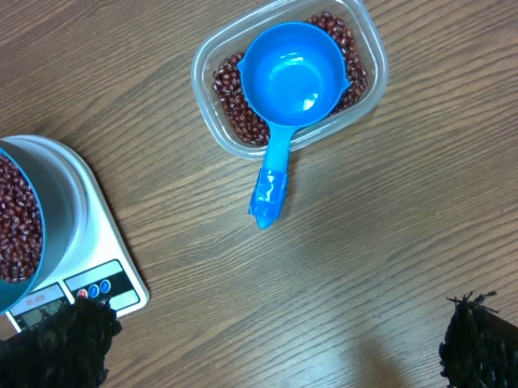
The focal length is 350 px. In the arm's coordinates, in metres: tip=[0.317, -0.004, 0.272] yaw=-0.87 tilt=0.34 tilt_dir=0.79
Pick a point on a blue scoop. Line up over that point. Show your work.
Blue scoop: at (296, 82)
Where the gripper would land: (291, 201)
Offset right in the picture ≈ 0.004 m
Offset up in the picture ≈ 0.116 m
Picture right, in the arm's axes = (cos(yaw), sin(yaw)) = (cos(-0.87), sin(-0.87)) = (0.645, -0.764)
Picture up, in the arm's axes = (-sin(yaw), cos(yaw)) = (0.764, 0.645)
Move = offset right * picture right + offset up * picture up = 0.004 * (0.645, -0.764) + 0.116 * (0.764, 0.645) = (0.091, 0.072) m
Target = tip + move = (0.317, -0.004) + (0.091, 0.072) = (0.408, 0.068) m
Length of the move = sqrt(0.091^2 + 0.072^2) = 0.116 m
Lined up before the move (within 0.02 m)? 0.116 >= 0.02, so no
